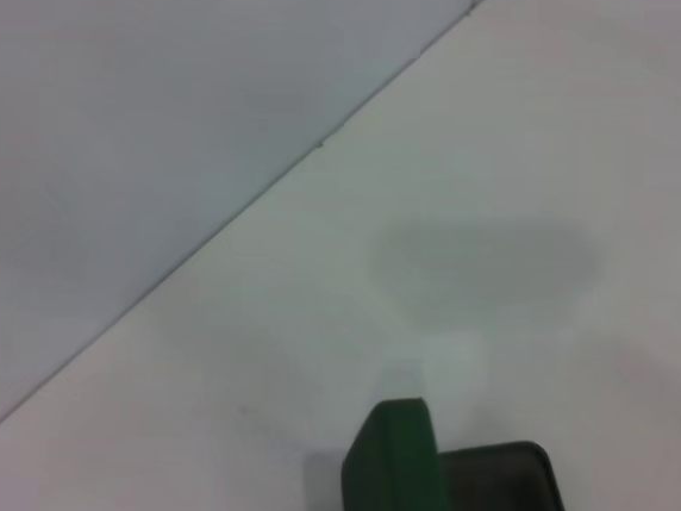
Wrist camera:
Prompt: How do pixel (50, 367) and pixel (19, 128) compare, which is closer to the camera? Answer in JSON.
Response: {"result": "pixel (19, 128)"}

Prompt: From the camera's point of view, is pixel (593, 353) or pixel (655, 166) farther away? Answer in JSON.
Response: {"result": "pixel (655, 166)"}

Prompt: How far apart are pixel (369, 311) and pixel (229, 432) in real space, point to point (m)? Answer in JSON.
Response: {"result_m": 0.083}

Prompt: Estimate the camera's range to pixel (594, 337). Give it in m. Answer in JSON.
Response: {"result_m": 0.321}

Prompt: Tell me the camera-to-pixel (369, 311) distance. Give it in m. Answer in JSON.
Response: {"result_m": 0.334}

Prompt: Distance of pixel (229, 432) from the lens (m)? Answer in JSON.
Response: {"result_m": 0.306}

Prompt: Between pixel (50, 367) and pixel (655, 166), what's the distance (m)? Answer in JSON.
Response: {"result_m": 0.306}

